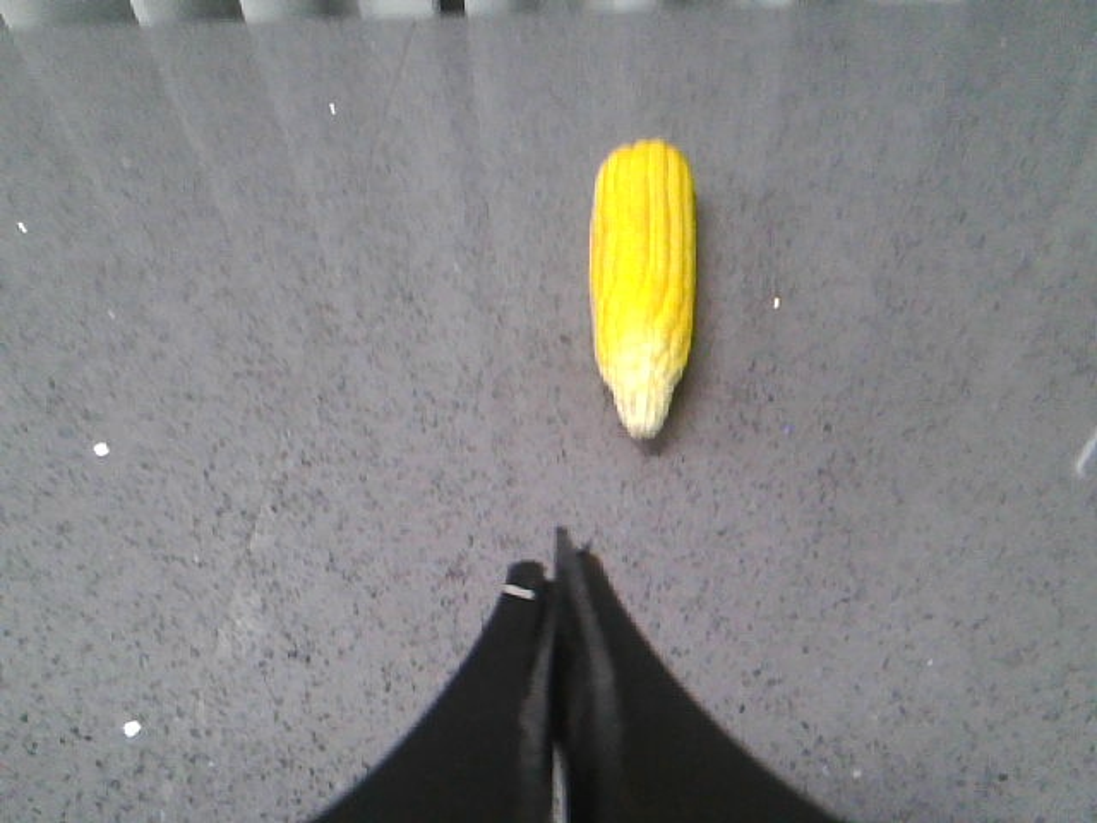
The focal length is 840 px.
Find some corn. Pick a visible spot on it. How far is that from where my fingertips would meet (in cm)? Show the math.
Where the fingertips would meet: pixel (564, 623), depth ≈ 11.7 cm
Corn: pixel (641, 222), depth ≈ 39.6 cm
Forward = object depth - fingertip depth = 39.6 - 11.7 = 27.9 cm
Right of the fingertips ≈ 4.3 cm
Down from the fingertips ≈ -11.1 cm
Straight-line distance = √(forward² + right² + down²) = √(27.9² + 4.3² + (-11.1)²) = 30.3 cm
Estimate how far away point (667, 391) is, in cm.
34.8
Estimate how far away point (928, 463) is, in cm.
35.0
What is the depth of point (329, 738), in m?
0.285
